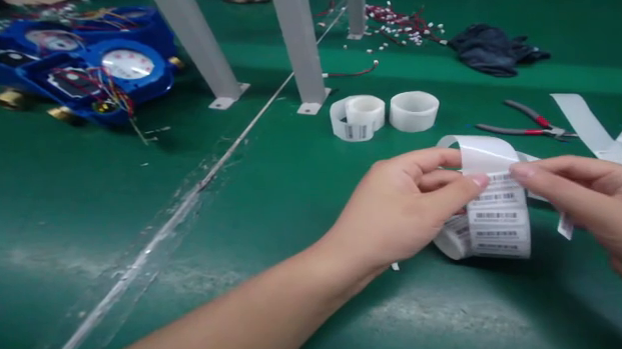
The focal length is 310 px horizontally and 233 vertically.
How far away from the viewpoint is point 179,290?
0.309 m

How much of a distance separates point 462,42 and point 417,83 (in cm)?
17.3

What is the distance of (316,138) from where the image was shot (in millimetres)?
442

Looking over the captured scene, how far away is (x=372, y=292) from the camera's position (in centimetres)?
27.3

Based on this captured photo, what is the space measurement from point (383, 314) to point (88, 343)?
0.777 ft

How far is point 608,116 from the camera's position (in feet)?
1.241

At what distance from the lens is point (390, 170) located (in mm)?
205

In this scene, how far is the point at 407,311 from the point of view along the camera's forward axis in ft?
0.830

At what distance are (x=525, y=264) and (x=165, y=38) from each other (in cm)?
65.7

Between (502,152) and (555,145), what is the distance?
0.237 metres

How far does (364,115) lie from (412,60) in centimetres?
27.0

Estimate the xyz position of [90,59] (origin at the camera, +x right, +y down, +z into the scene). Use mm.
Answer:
(-276, -199, 474)

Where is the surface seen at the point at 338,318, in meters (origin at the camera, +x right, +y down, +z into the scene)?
(0.026, 0.159, 0.264)

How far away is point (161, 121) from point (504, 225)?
1.614 feet

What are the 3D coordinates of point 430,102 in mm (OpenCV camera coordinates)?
(163, -129, 395)

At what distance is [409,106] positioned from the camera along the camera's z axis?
0.400 meters

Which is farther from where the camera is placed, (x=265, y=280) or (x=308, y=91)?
(x=308, y=91)

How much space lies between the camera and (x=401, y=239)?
17.8 cm

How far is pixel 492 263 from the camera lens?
0.861ft
